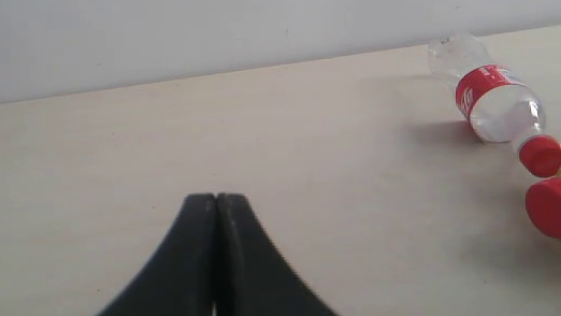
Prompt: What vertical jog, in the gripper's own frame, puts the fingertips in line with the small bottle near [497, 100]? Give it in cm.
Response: It's 10.5 cm down.

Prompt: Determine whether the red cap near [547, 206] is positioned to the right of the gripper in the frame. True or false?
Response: True.

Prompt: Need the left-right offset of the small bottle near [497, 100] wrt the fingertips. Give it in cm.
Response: Should be 25.3 cm right.

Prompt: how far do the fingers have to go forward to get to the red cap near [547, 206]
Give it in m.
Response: 0.223 m forward.

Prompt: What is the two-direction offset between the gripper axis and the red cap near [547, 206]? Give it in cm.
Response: It's 23.2 cm right and 13.5 cm down.

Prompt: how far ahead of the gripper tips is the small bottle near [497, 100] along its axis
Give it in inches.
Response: Around 13.7 in to go.

